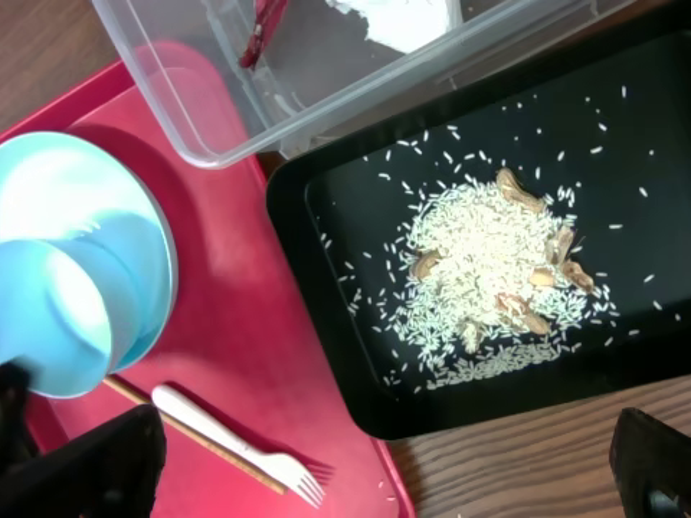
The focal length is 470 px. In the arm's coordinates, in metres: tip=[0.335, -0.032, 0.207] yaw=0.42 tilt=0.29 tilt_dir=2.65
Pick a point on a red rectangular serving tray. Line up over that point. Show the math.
Red rectangular serving tray: at (236, 353)
Going straight down, the gripper lands at: (449, 250)
Offset right in the image ≈ -0.157 m
Offset up in the image ≈ -0.086 m
Image right, in the arm's axes = (cos(yaw), sin(yaw)) = (cos(0.42), sin(0.42)) = (0.913, 0.408)
Image up, in the arm's axes = (-sin(yaw), cos(yaw)) = (-0.408, 0.913)
Move = offset right * image right + offset up * image up = -0.157 * (0.913, 0.408) + (-0.086) * (-0.408, 0.913) = (-0.108, -0.143) m
Target = tip + move = (0.335, -0.032) + (-0.108, -0.143) = (0.227, -0.175) m
Length of the move = sqrt((-0.108)^2 + (-0.143)^2) = 0.179 m
Lined up before moving (within 0.02 m)? 0.179 >= 0.02, so no
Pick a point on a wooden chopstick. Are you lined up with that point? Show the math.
Wooden chopstick: at (127, 390)
Going straight down, the gripper lands at: (449, 250)
Offset right in the image ≈ -0.255 m
Offset up in the image ≈ -0.126 m
Image right, in the arm's axes = (cos(yaw), sin(yaw)) = (cos(0.42), sin(0.42)) = (0.913, 0.408)
Image up, in the arm's axes = (-sin(yaw), cos(yaw)) = (-0.408, 0.913)
Move = offset right * image right + offset up * image up = -0.255 * (0.913, 0.408) + (-0.126) * (-0.408, 0.913) = (-0.181, -0.219) m
Target = tip + move = (0.335, -0.032) + (-0.181, -0.219) = (0.154, -0.251) m
Length of the move = sqrt((-0.181)^2 + (-0.219)^2) = 0.284 m
Lined up (within 0.02 m)? 0.284 >= 0.02, so no
